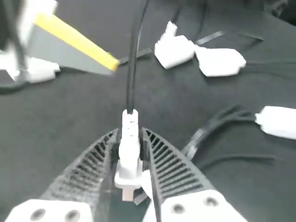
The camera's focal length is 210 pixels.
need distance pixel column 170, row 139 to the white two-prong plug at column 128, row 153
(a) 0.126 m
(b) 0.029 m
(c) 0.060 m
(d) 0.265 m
a
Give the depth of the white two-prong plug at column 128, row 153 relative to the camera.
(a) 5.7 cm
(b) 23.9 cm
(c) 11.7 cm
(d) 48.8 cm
c
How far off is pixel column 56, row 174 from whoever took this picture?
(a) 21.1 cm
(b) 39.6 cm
a
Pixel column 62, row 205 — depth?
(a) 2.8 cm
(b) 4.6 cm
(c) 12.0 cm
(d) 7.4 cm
d
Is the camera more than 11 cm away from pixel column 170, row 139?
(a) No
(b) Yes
b
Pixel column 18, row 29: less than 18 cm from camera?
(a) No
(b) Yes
b
